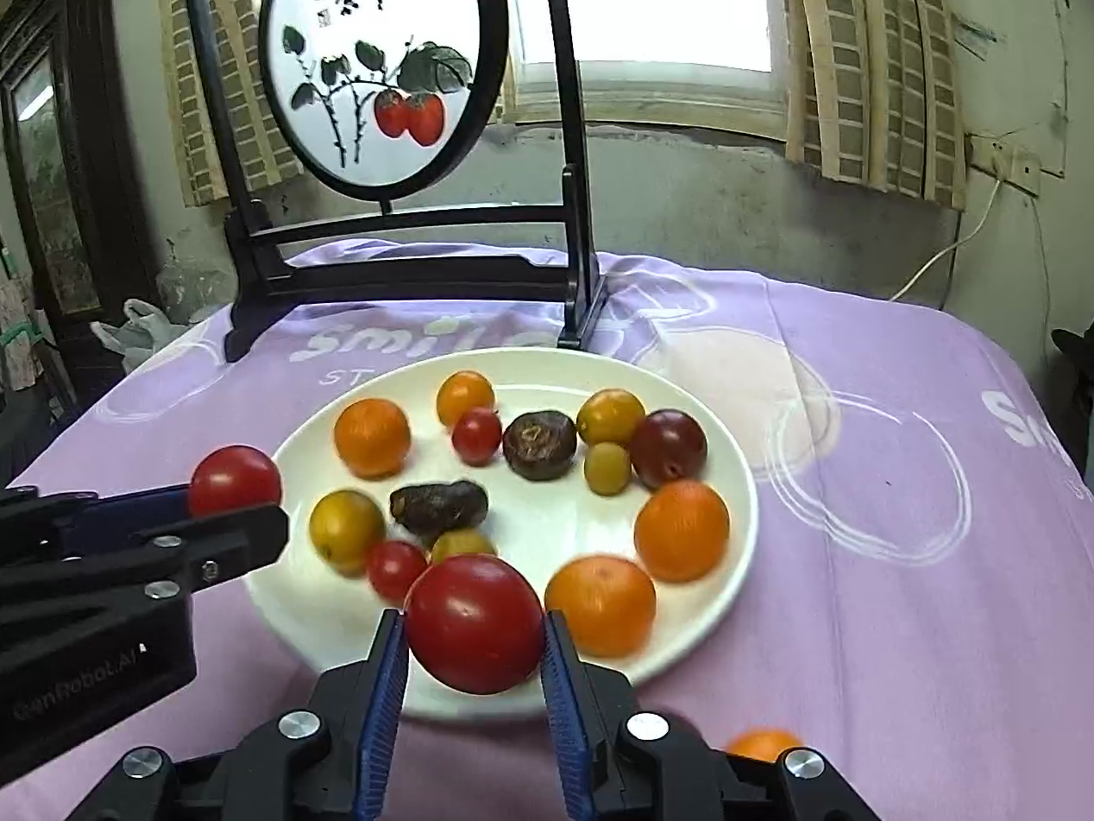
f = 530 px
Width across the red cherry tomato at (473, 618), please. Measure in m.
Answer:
It's about 0.029 m across.
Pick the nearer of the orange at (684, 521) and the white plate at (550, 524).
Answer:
The orange, it seems.
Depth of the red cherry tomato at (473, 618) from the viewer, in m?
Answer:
Somewhere near 0.106 m.
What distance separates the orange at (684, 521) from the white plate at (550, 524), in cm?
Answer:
They're about 7.6 cm apart.
